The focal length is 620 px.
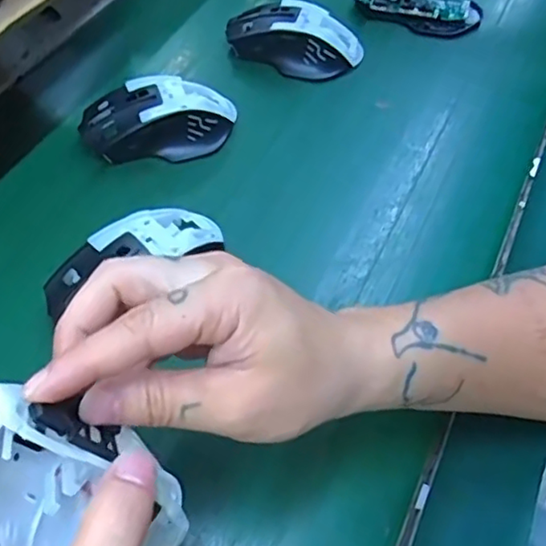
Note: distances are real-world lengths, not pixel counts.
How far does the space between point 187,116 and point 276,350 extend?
25.2 cm

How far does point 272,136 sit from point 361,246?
0.126 meters

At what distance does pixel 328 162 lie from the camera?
475mm

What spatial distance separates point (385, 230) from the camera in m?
0.422

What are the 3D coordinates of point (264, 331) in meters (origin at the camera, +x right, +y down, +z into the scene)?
(-0.003, 0.022, 0.237)

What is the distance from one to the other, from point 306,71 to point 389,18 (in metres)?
0.118

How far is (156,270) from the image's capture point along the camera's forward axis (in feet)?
0.819

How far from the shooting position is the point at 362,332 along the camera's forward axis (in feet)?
0.898

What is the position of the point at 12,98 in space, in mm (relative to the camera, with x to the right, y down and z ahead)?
(-233, -156, 533)

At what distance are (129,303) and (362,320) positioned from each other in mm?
104

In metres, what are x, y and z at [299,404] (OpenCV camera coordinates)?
(0.010, 0.051, 0.244)

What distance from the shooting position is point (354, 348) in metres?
0.258

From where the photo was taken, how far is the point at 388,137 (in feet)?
1.577

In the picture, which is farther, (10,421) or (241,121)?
(241,121)

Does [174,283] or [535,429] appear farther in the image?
[535,429]

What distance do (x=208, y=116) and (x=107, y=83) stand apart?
0.150m

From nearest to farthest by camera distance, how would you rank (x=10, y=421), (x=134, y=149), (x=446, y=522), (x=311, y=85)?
(x=10, y=421), (x=446, y=522), (x=134, y=149), (x=311, y=85)

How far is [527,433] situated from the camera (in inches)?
12.96

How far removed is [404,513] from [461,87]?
36.4 cm

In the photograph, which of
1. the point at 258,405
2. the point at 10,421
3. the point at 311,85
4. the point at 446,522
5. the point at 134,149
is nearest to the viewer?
the point at 10,421

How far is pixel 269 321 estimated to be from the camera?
0.783 ft

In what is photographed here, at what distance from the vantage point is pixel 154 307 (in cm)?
22.5

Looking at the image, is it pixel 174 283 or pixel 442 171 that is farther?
pixel 442 171
